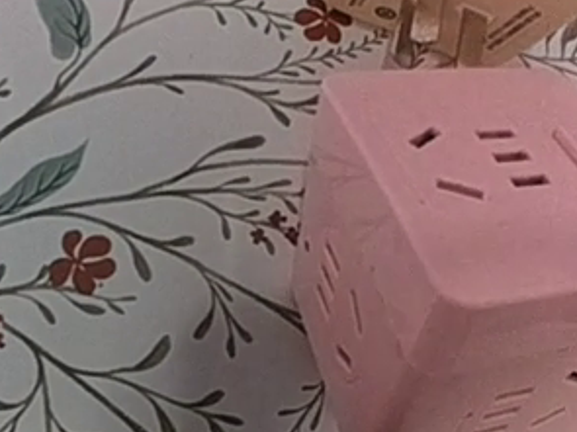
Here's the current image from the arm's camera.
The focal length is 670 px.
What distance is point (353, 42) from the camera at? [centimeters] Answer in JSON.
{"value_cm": 17.9}
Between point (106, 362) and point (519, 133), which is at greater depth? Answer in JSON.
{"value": "point (106, 362)"}
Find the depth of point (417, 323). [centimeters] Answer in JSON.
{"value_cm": 9.6}
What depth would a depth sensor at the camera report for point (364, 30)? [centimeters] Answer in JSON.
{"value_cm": 18.1}
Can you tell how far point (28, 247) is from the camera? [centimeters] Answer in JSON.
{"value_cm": 15.1}
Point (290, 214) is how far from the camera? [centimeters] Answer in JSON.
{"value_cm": 16.8}
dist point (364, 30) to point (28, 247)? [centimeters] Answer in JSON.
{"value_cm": 10.6}
